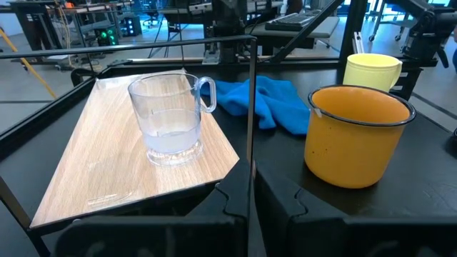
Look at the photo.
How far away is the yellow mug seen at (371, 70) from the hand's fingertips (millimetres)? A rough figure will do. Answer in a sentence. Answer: The gap from the gripper tips to the yellow mug seen at (371, 70) is around 412 mm.
